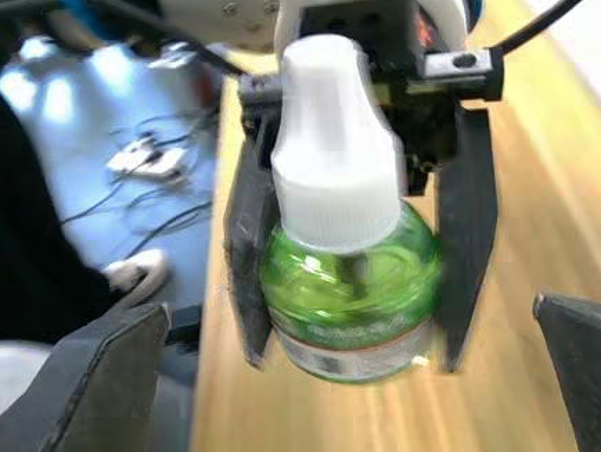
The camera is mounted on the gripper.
farther item, the spot at pixel (60,451) vs the spot at pixel (313,286): the spot at pixel (313,286)
nearest pick (the spot at pixel (600,336), the spot at pixel (337,61)): the spot at pixel (600,336)
greater camera distance (the spot at pixel (493,440), the spot at pixel (589,377)): the spot at pixel (493,440)
the spot at pixel (285,340) distance from lens: 12.9 cm
